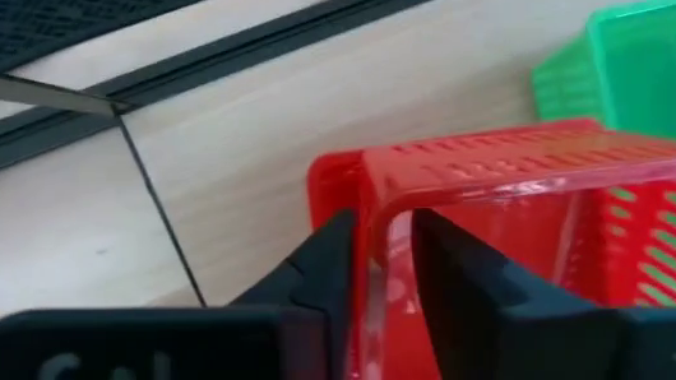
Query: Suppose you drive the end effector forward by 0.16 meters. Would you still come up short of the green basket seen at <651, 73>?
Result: No.
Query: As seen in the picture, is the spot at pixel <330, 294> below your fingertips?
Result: Yes.
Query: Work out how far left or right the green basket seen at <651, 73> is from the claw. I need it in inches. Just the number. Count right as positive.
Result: 6.1
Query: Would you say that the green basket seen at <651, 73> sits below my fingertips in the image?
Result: No.
